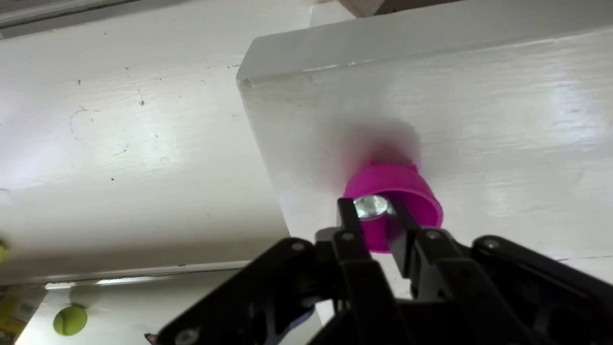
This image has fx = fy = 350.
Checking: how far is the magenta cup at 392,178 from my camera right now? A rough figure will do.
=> 7 inches
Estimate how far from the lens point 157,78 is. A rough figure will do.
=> 16 inches
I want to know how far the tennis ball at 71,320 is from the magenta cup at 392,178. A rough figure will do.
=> 35 inches
